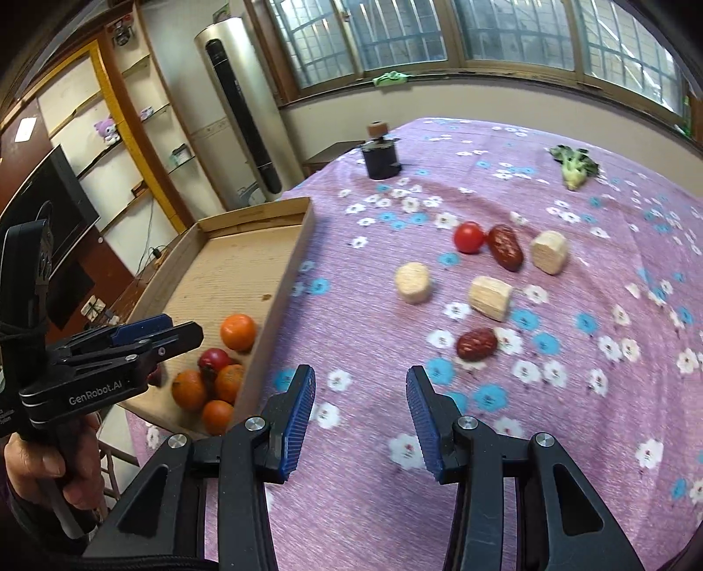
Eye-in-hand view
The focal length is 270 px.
Q: How far back from the lens is the point at [295, 174]? (Unit: mm) A rough figure will do. Answer in JSON.
A: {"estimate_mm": 1891}
Q: Range to the point at [495, 345]? (Unit: mm) A rough figure will do. Answer in JSON.
A: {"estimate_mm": 168}
Q: Can you tell if the point at [159, 262] is closer to the camera than the point at [194, 225]? Answer in JSON.
A: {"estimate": false}
Q: Identify whichever of the point at [422, 382] and the point at [386, 436] lies farther from the camera. Answer in JSON.
A: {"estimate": "point at [386, 436]"}
Q: From where this photo was taken, how far away is the point at [385, 394]? (Unit: mm) A rough figure will do. Answer in JSON.
A: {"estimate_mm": 179}
